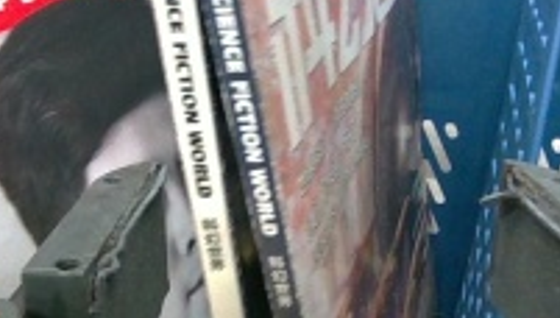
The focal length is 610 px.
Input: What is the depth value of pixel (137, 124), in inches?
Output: 9.0
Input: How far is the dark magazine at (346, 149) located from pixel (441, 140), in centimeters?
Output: 15.8
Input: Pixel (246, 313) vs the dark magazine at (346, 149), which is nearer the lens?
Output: pixel (246, 313)
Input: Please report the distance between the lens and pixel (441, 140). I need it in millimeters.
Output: 299
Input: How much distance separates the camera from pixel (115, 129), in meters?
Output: 0.217
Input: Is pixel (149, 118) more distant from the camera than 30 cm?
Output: Nope.
